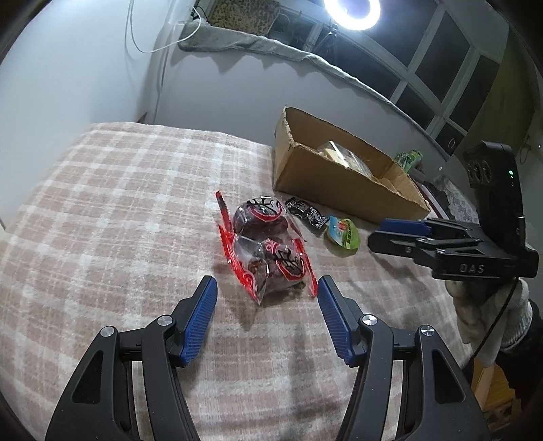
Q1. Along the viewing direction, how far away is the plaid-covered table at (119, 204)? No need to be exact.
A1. 0.15 metres

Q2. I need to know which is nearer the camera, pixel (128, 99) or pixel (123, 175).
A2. pixel (123, 175)

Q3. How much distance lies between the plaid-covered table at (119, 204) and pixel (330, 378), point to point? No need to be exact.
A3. 0.22 metres

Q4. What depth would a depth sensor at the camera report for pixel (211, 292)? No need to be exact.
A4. 0.11 metres

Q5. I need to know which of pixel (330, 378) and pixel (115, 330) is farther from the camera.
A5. pixel (330, 378)

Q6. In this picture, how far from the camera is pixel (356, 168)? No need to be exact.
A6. 0.28 metres

